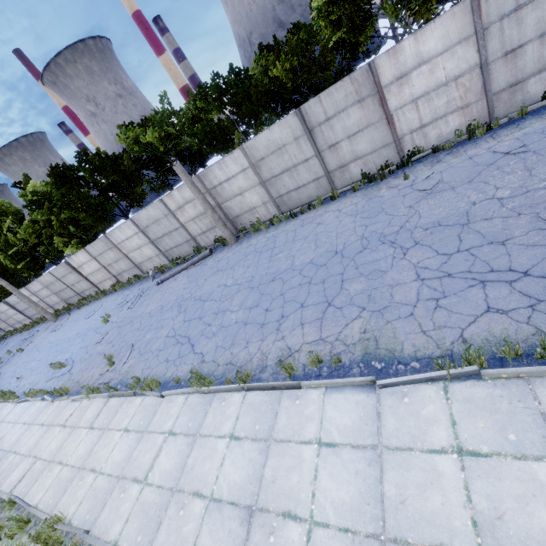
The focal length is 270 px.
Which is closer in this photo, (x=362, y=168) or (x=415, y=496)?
(x=415, y=496)

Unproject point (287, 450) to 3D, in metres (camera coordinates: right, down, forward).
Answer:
(0.26, 3.09, 4.77)

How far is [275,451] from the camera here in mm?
4863

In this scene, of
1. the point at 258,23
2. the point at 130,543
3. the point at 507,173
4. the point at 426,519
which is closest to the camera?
the point at 426,519

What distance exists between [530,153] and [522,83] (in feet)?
11.1

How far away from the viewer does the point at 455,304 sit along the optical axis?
5125 mm

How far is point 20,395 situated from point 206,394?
14.6 m

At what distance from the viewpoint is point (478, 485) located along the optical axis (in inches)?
127

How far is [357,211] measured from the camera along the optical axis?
995cm

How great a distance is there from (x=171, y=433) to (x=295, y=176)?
10704 millimetres

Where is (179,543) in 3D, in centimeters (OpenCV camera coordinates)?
(-156, 452, 457)

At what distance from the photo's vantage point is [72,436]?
29.0 ft

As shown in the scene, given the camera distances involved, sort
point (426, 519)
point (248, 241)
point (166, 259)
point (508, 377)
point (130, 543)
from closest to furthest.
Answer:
point (426, 519) < point (508, 377) < point (130, 543) < point (248, 241) < point (166, 259)

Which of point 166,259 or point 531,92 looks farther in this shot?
point 166,259

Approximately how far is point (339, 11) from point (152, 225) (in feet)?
45.1

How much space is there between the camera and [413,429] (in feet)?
13.1

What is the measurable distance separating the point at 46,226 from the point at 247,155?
21087 mm

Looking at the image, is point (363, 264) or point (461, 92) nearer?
point (363, 264)

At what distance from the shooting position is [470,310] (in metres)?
4.89

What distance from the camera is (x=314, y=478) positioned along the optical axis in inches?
166

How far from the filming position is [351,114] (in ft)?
34.2

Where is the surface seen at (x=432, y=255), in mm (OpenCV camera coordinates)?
(3709, -408, 6363)

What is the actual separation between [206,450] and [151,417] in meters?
2.61
